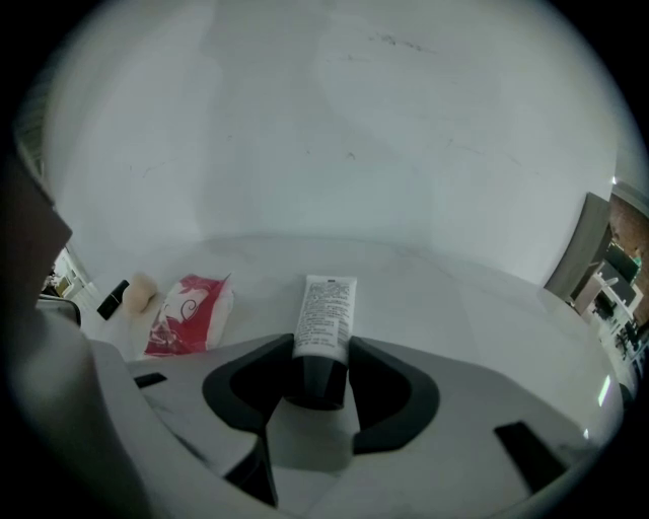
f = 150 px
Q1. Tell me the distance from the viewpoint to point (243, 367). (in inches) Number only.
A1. 2

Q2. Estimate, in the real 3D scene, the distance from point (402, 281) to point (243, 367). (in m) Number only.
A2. 0.16

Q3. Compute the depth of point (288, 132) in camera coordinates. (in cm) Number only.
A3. 17

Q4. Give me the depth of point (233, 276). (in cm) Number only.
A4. 17

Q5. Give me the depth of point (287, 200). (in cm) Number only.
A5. 22

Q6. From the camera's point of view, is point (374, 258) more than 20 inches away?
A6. no

